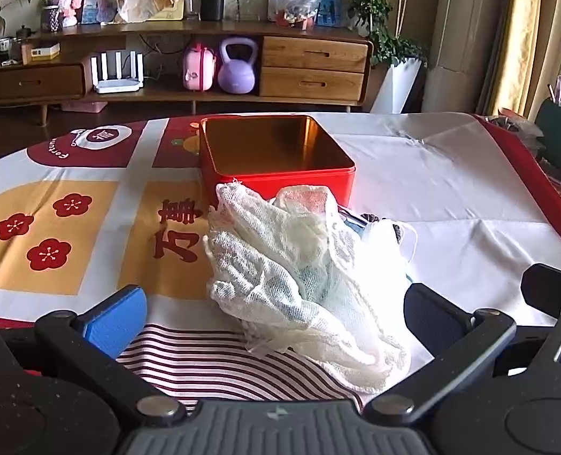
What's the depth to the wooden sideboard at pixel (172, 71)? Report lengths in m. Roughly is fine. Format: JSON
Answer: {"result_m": 1.91}
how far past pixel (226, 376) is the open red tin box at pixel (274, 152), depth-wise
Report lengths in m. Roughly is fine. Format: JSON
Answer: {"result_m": 0.32}
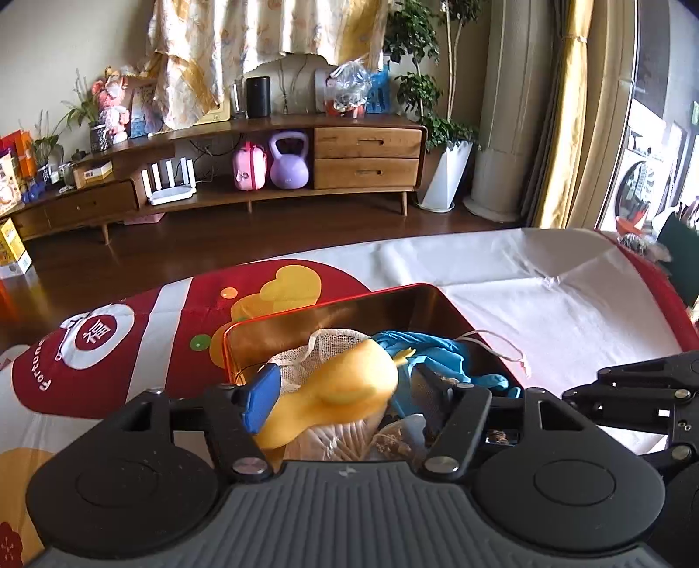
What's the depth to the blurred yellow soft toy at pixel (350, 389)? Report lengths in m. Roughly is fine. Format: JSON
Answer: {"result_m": 0.17}
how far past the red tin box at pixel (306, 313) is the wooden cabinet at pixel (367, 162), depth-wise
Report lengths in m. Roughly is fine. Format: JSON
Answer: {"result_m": 1.13}
